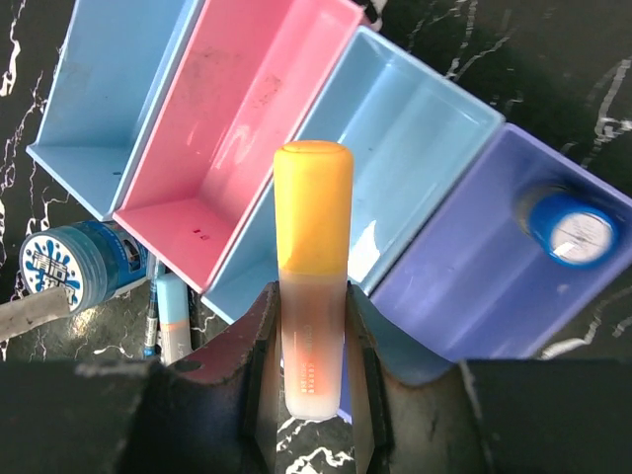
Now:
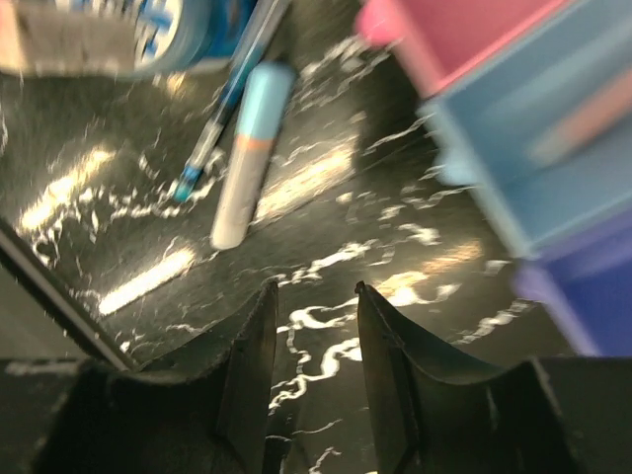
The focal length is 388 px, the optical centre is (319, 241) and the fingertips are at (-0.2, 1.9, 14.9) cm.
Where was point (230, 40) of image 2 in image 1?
[137, 268]
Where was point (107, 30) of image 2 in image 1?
[43, 301]
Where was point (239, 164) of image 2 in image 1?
[167, 341]
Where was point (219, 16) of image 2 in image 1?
[118, 261]
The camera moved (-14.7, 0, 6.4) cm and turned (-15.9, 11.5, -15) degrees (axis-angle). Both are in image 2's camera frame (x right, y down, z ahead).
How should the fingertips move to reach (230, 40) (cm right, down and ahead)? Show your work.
In image 1: (137, 268)
Lens distortion: small
With the camera's turn undone = (137, 268) rotated by (15.9, -11.5, 15) degrees = (35, 88)
Disparity in x = 35 − 230 = -195 px
Pixels from centre = 35 − 319 = -284 px
Depth = (focal length × move right − pixels from centre × move ahead) / disparity = (388 × (-14.7) − (-284) × 6.4) / (-195) = (-5703.6 − (-1817.6)) / (-195) = -3886 / (-195) = 19.9 cm
Right of the camera = (x − centre x) × depth / focal length = (230 − 319) × 19.9 / 388 = -4.6 cm
Down from the camera = (y − centre y) × depth / focal length = (40 − 241) × 19.9 / 388 = -10.3 cm
From the fingertips = (right, down, depth) − fingertips = (-4.6, -10.3, 19.9) − (-0.2, 1.9, 14.9) = (-4.4, -12.2, 5.0) cm
Between the fingers? no
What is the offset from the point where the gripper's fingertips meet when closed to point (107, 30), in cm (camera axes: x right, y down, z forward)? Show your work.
In image 1: (43, 301)
Lens distortion: small
With the camera's turn undone = (43, 301) rotated by (15.9, -11.5, 15) degrees = (-97, 93)
Disparity in x = -97 − 107 = -204 px
Pixels from centre = -97 − 319 = -416 px
Depth = (focal length × move right − pixels from centre × move ahead) / disparity = (388 × (-14.7) − (-416) × 6.4) / (-204) = (-5703.6 − (-2662.4)) / (-204) = -3041.2 / (-204) = 14.9 cm
Right of the camera ≈ -8.3 cm
Down from the camera ≈ -8.2 cm
From the fingertips = (right, down, depth) − fingertips = (-8.3, -8.2, 14.9) − (-0.2, 1.9, 14.9) = (-8.1, -10.1, 0.0) cm
Between the fingers? no
